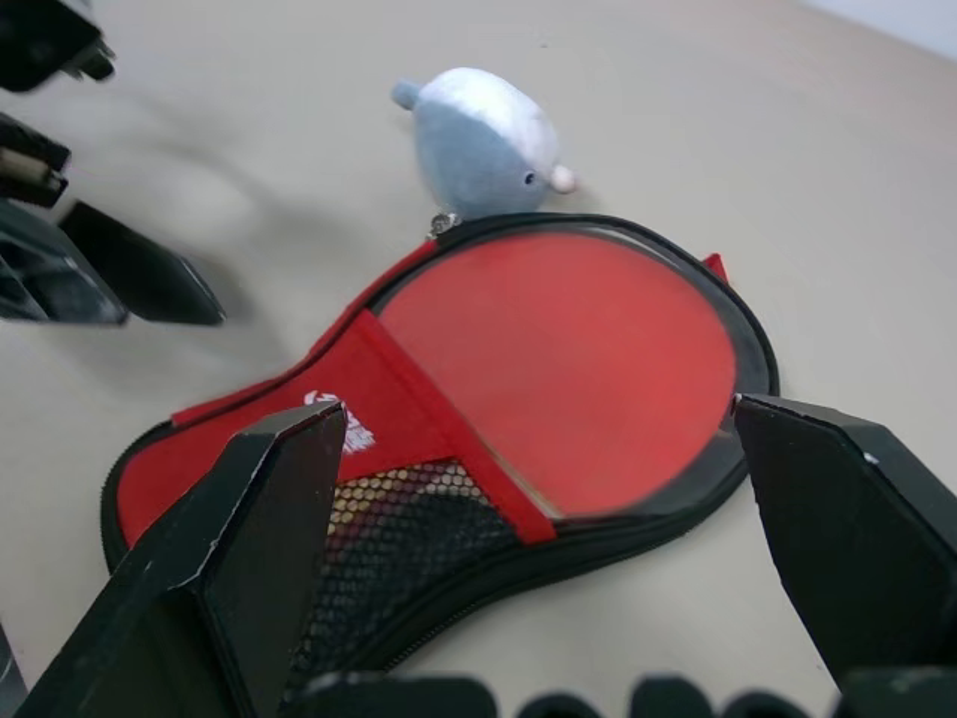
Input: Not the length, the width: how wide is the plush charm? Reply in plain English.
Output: Roughly 5.5 cm.
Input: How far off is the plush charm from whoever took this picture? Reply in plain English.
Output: I'd estimate 23.2 cm.
